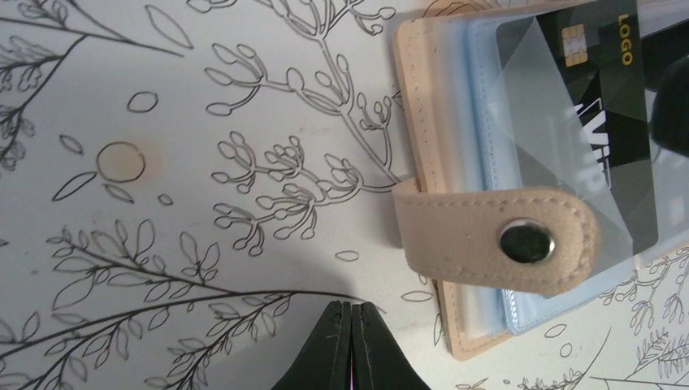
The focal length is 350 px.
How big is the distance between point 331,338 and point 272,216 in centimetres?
3.3

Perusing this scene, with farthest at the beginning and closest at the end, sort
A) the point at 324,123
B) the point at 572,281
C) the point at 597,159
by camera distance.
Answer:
the point at 597,159 > the point at 324,123 > the point at 572,281

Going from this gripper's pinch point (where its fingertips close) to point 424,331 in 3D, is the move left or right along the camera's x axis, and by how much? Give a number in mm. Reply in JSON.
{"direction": "right", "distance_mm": 23}

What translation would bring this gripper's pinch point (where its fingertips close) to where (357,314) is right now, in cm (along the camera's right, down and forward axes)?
(0.1, -0.4, -0.5)

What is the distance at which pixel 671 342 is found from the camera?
16.3 cm

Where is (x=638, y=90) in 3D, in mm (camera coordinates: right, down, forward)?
(95, -34, 114)

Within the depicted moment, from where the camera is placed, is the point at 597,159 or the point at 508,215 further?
the point at 597,159

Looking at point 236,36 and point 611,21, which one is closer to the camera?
point 236,36

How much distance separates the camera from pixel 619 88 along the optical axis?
0.111m

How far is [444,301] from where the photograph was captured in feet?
0.349

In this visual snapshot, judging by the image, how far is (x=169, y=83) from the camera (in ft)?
0.254

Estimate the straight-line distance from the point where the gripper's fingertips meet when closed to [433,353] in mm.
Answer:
35

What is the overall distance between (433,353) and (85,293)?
9.6 cm

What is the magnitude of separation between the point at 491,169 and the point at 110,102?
0.096m

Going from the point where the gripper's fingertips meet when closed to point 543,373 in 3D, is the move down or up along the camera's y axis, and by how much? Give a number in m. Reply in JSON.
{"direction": "down", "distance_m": 0.034}

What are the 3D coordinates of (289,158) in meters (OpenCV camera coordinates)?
(-0.014, -0.009, 0.089)

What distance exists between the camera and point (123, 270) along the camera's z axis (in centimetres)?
7.7

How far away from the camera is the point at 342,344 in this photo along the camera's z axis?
0.244 feet

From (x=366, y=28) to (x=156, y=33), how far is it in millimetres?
51

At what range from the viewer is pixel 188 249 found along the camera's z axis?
82 millimetres

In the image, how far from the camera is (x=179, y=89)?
78 millimetres

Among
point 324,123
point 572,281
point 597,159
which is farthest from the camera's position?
point 597,159

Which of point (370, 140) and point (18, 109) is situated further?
point (370, 140)

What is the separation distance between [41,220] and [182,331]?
0.124ft

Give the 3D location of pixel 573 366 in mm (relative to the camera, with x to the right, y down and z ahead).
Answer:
(90, 69, 138)

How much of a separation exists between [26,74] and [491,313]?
12.8 centimetres

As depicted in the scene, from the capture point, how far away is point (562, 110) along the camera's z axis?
10.5 cm
